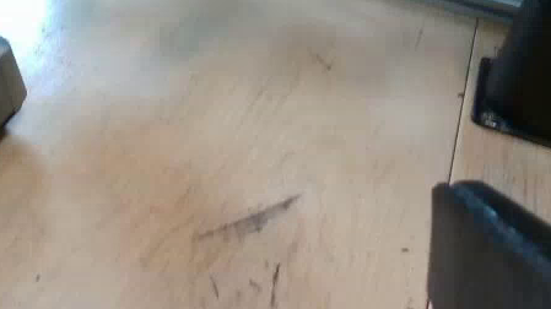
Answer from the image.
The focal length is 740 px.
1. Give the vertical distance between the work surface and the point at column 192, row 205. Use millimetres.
0 millimetres
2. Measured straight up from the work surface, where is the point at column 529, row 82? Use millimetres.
40 millimetres
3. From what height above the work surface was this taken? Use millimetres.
299 millimetres
